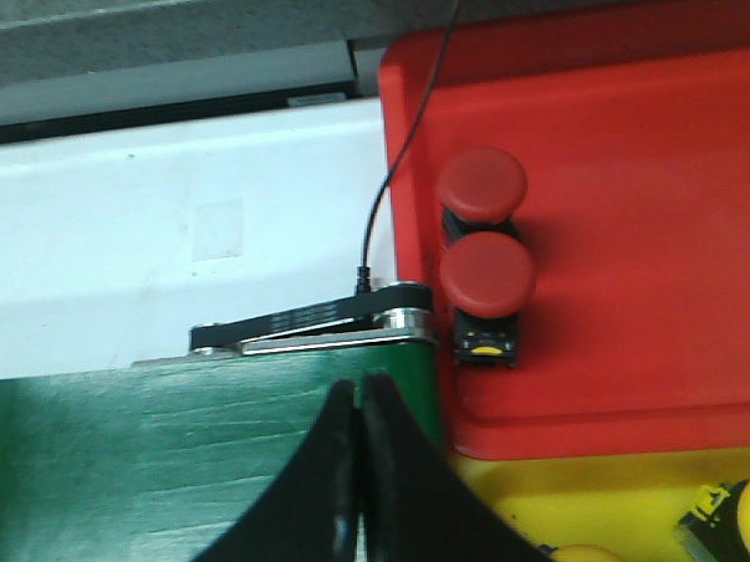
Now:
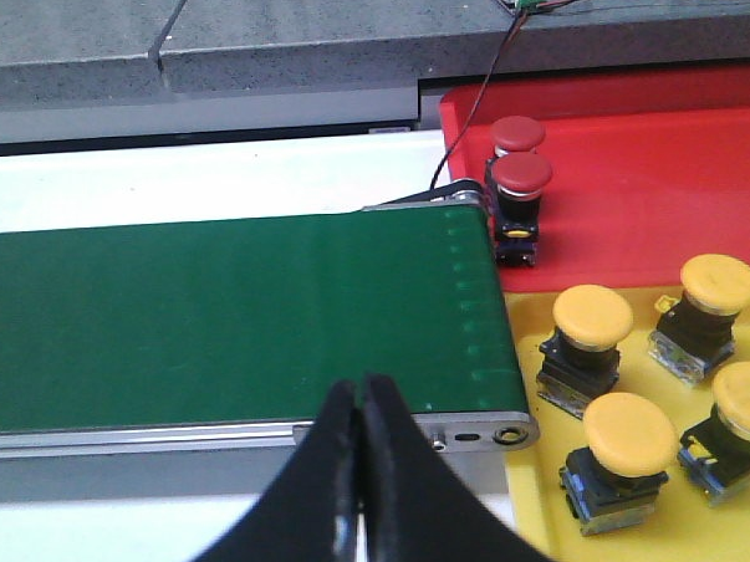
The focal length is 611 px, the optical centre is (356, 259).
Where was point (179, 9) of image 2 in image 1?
out of view
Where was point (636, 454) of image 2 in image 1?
out of view
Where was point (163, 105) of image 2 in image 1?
out of view
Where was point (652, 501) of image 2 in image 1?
out of view
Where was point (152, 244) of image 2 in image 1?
out of view
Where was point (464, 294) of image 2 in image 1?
hidden
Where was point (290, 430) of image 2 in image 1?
out of view
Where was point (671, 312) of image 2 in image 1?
[713, 524]
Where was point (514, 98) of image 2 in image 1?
[490, 50]
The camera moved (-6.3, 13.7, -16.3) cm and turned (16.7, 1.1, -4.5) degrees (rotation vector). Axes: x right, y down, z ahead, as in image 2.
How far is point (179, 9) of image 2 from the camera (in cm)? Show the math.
Same point in image 1: out of view, so can't triangulate
Depth by eye ≈ 58.2 cm
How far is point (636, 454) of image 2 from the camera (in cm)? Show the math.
Same point in image 1: out of view, so can't triangulate
Depth by eye ≈ 25.3 cm
